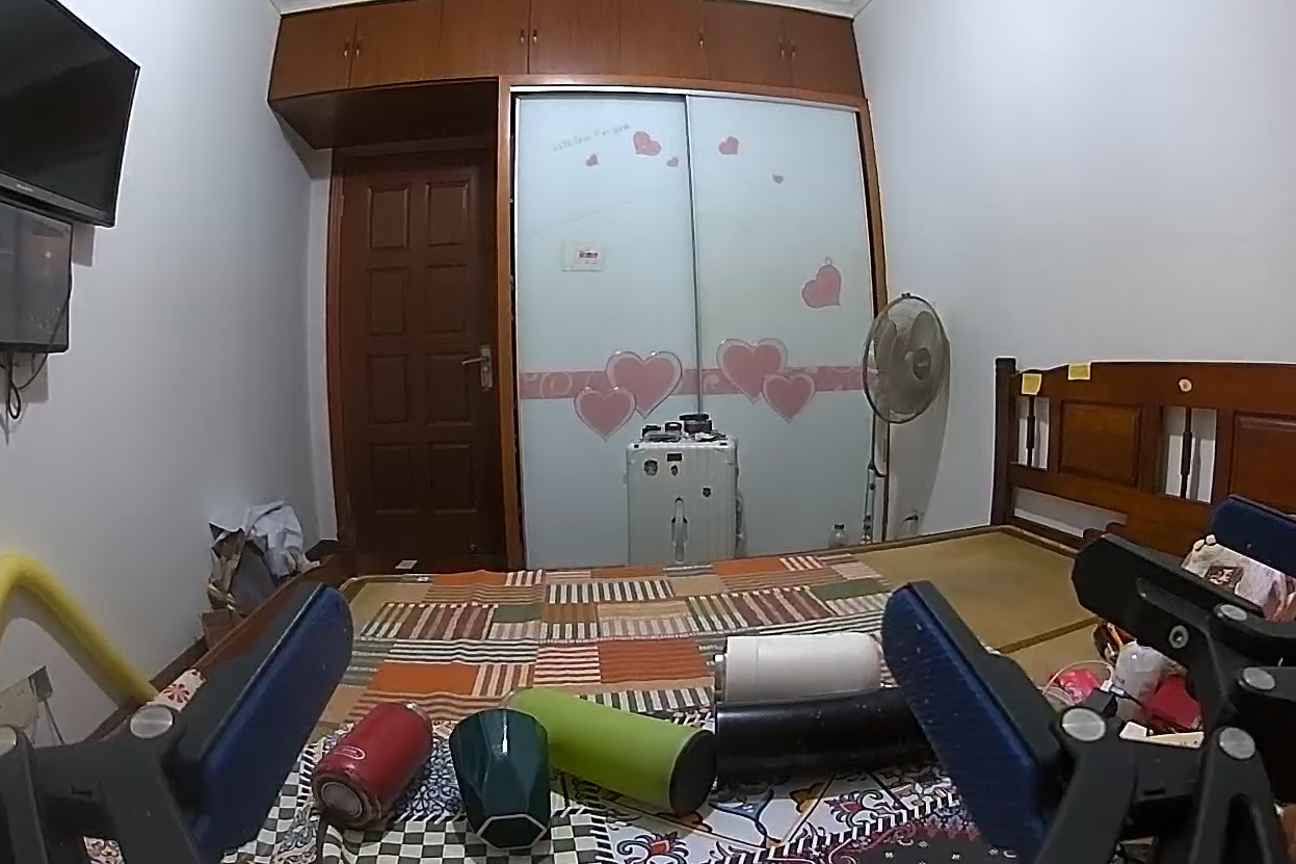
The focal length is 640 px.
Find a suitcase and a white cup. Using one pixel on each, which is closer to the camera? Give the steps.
Suitcase: pixel (682, 498), depth ≈ 206.3 cm
White cup: pixel (799, 661), depth ≈ 47.9 cm
Compare the depths: 47.9 < 206.3
Answer: white cup
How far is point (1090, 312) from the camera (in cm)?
133.8
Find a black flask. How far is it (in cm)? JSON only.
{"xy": [814, 737], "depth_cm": 40.2}
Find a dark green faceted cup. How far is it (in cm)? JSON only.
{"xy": [504, 780], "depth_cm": 35.7}
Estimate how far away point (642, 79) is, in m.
2.36
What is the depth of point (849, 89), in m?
2.46
